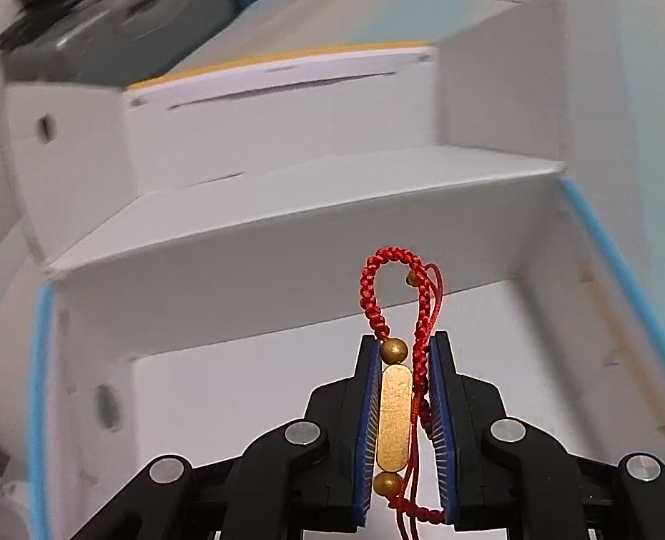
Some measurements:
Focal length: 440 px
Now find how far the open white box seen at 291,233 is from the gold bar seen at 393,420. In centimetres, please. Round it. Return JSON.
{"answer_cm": 16}
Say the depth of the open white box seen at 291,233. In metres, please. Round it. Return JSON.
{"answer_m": 0.25}
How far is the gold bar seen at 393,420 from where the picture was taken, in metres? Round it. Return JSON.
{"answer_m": 0.10}
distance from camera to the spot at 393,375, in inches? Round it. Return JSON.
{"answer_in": 4}
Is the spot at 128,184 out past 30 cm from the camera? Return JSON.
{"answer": true}
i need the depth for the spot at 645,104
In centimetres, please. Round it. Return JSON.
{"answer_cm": 51}
